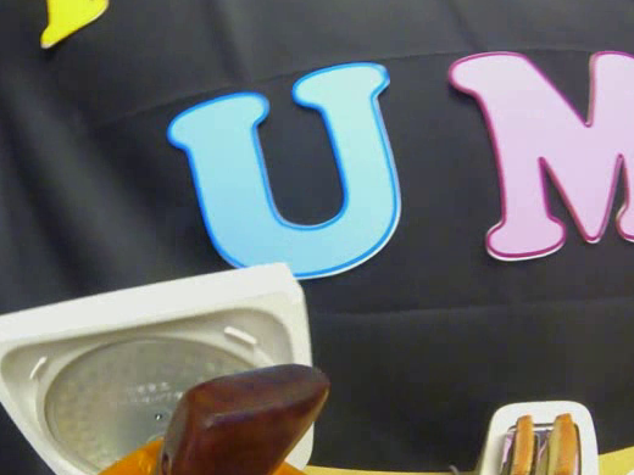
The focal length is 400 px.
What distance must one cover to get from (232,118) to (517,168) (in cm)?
39.5

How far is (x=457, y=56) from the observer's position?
1.502 feet

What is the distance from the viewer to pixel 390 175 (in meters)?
0.50

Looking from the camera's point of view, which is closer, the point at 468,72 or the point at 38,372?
the point at 38,372

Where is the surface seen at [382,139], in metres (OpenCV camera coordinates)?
(0.091, -0.143, 0.495)

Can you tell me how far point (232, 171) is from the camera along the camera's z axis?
1.721 feet

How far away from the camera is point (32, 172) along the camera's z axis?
0.51m

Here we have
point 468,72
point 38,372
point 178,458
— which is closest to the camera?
point 178,458

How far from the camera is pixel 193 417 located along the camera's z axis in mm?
66

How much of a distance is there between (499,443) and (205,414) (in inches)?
16.08

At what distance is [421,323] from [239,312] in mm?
350

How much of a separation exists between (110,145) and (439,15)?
21.30 inches

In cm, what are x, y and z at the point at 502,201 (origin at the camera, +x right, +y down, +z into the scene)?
(25.3, -5.6, 47.7)

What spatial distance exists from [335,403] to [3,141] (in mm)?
759

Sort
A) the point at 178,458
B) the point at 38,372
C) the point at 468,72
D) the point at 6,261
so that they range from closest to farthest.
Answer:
the point at 178,458
the point at 38,372
the point at 468,72
the point at 6,261

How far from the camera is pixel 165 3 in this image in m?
0.48

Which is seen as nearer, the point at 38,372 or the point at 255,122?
the point at 38,372

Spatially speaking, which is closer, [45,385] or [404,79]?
[45,385]

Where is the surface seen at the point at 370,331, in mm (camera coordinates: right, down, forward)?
(79, 145, 531)

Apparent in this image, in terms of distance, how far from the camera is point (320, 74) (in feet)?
1.62

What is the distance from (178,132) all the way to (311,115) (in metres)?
0.19

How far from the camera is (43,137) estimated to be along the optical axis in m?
0.50

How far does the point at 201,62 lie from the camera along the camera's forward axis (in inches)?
19.71
